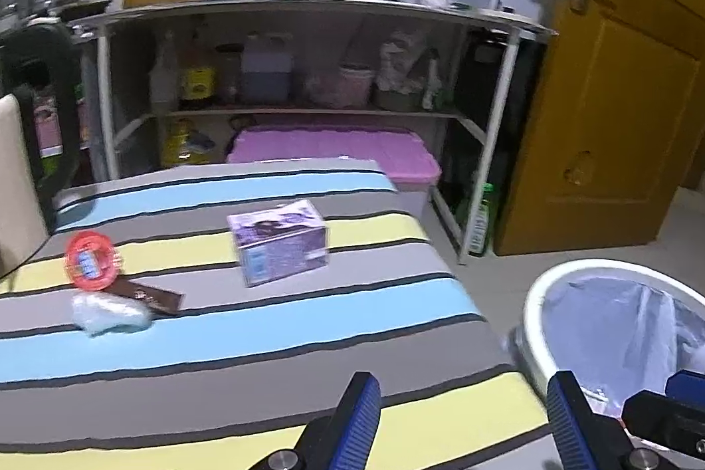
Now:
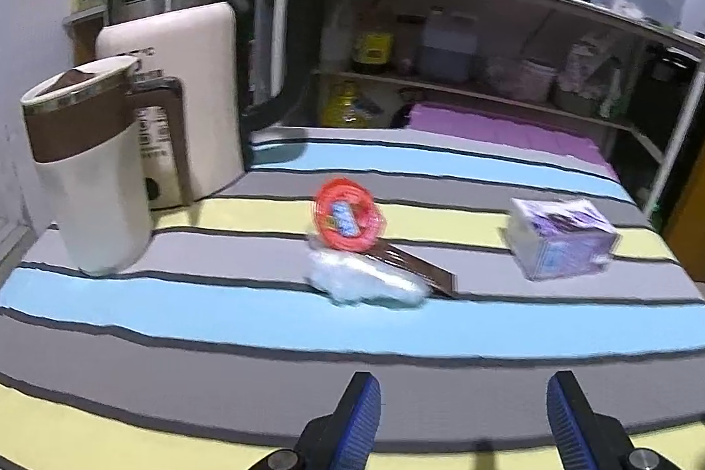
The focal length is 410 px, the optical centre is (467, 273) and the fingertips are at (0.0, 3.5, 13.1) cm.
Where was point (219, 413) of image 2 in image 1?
[18, 432]
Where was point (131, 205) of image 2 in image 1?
out of view
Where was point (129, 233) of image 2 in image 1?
out of view
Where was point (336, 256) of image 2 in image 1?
[82, 297]
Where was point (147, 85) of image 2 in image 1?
out of view
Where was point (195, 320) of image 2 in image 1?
[6, 367]
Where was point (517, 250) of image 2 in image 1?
[241, 261]
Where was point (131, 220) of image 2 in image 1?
out of view
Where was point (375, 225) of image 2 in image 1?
[114, 264]
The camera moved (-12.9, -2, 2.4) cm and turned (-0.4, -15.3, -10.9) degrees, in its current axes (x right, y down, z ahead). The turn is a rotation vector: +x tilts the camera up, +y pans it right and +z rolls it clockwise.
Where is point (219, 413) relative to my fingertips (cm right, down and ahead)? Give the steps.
Match in image 1: (18, 432)
Lens distortion: too large to triangulate
Estimated depth: about 16.1 cm
Right of the camera: about -11.8 cm
Down from the camera: about 6.7 cm
From the fingertips = (right, down, depth) - fingertips = (-11.8, 6.7, 16.1) - (0.0, 3.5, 13.1) = (-11.8, 3.2, 3.0) cm
Would the fingertips close on that exact spot? no
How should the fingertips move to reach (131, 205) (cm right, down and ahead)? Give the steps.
Match in image 1: out of view, so can't triangulate
Estimated depth: about 20.1 cm
Right of the camera: about -22.3 cm
Down from the camera: about -4.5 cm
From the fingertips = (right, down, depth) - fingertips = (-22.3, -4.5, 20.1) - (0.0, 3.5, 13.1) = (-22.3, -8.0, 7.0) cm
Would the fingertips close on that exact spot? no
